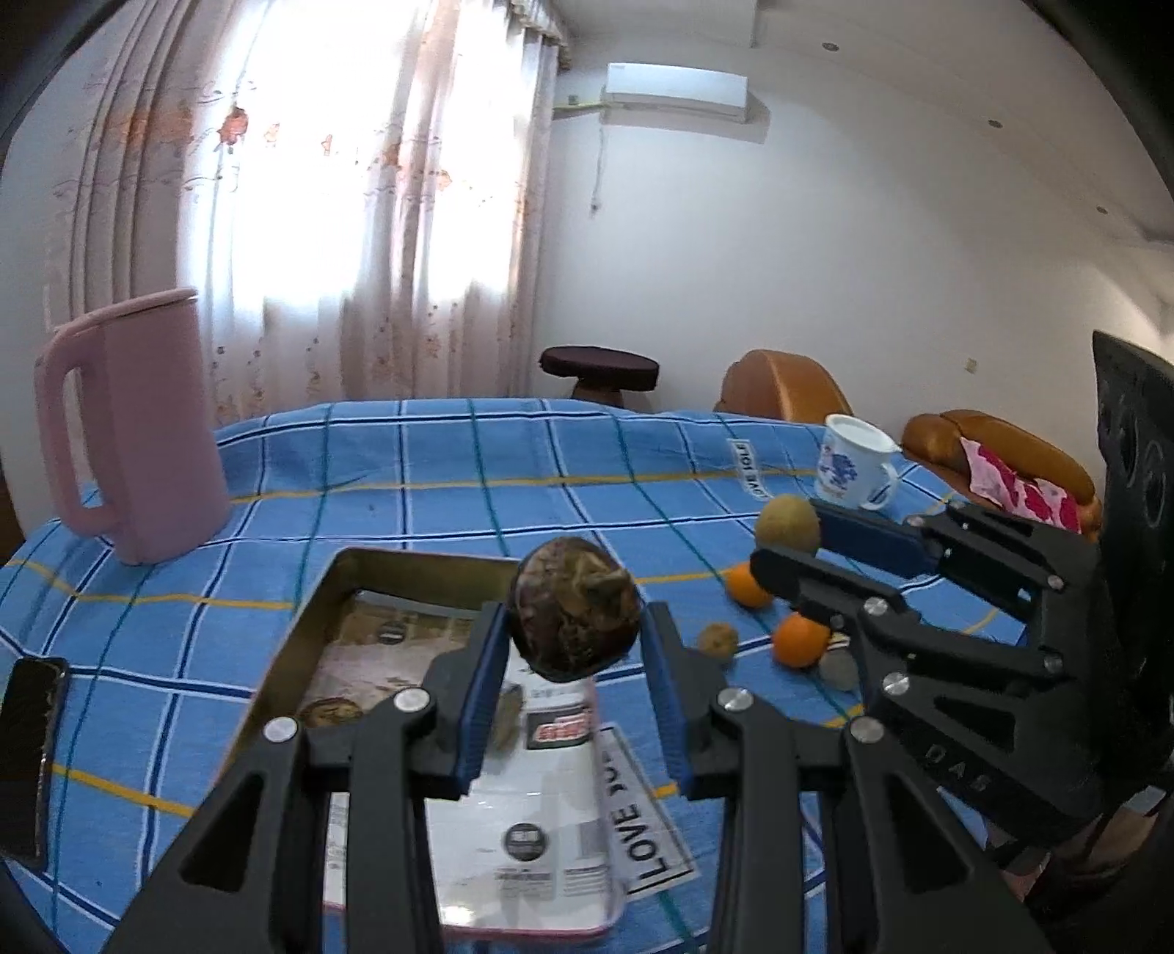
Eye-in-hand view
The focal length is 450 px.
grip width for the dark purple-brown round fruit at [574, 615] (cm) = 3.5
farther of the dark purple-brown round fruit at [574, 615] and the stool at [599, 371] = stool
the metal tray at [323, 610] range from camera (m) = 0.224
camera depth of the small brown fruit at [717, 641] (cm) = 25.1
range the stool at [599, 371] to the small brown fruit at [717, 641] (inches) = 77.0
